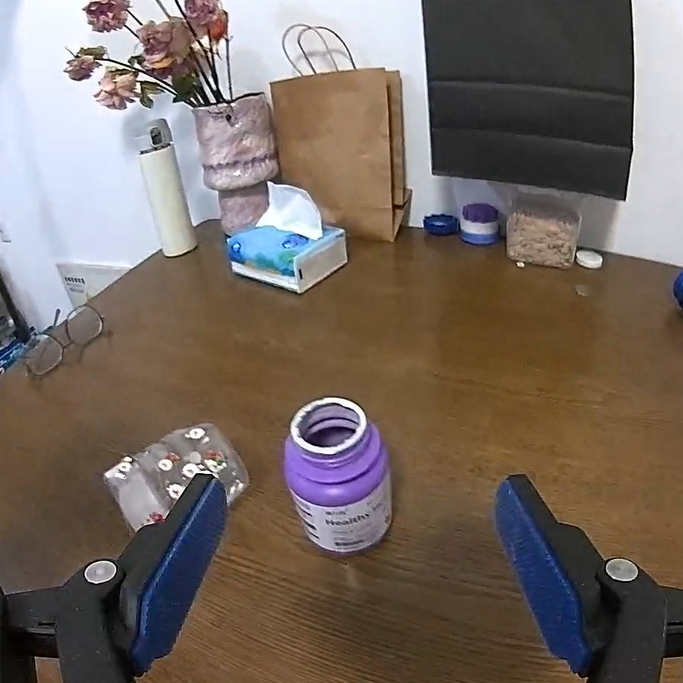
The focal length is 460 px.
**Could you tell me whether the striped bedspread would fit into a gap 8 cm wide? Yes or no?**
Not in view

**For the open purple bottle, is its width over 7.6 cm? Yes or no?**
No

